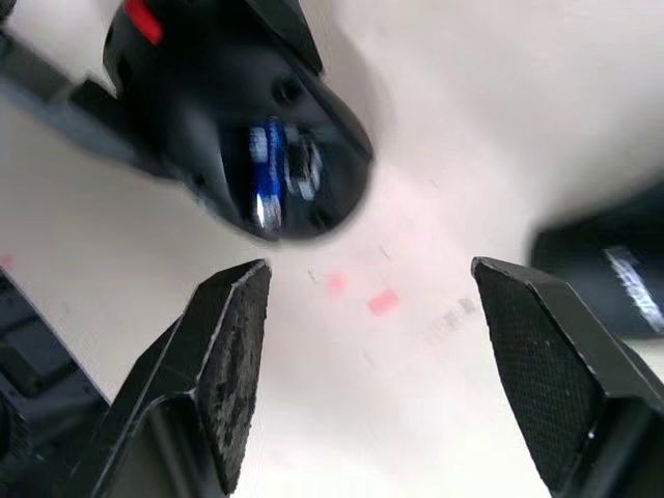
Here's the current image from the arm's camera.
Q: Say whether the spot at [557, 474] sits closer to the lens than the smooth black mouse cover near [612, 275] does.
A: yes
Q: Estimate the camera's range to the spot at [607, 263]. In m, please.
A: 0.123 m
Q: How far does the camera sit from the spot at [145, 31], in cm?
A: 12.3 cm
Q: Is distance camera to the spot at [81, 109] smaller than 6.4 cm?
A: no
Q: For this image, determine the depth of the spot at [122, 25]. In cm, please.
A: 12.8 cm
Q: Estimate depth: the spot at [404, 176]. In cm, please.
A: 14.2 cm
